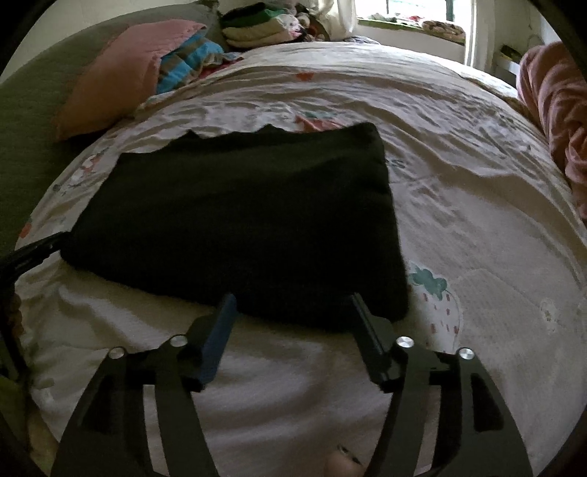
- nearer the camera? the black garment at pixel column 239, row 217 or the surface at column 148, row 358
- That would be the surface at column 148, row 358.
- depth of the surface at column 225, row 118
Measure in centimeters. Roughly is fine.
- About 36cm from the camera.
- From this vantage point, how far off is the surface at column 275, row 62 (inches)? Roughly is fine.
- Roughly 27in.
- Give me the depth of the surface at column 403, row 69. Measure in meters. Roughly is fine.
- Somewhere near 0.52m.
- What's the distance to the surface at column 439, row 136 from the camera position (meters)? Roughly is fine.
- It's 0.24m away.
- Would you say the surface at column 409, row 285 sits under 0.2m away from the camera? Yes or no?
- yes
